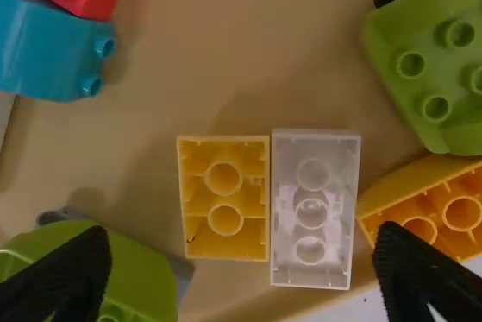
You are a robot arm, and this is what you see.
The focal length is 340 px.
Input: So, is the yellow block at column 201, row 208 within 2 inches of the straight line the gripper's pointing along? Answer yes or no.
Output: yes
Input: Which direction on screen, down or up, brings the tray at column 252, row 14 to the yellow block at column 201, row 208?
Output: down
